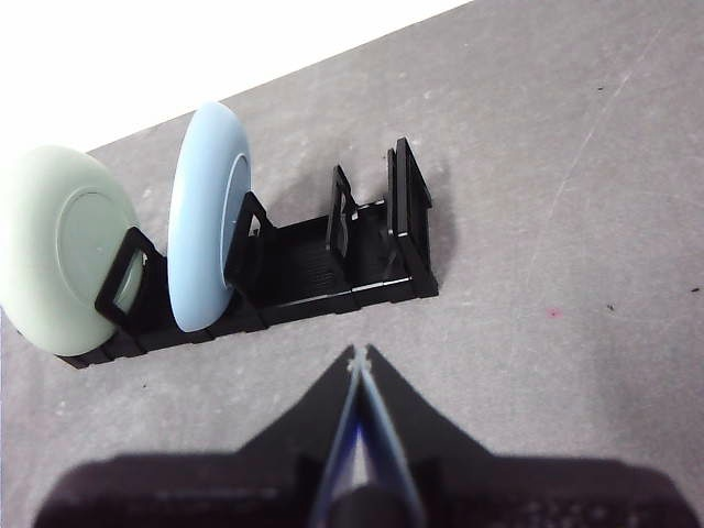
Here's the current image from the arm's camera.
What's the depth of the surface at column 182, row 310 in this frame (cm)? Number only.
37.6
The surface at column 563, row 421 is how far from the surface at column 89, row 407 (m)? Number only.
0.430
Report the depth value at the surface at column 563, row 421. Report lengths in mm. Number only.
313
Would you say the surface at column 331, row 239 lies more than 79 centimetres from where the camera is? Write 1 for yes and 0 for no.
0
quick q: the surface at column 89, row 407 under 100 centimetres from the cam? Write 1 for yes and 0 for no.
1
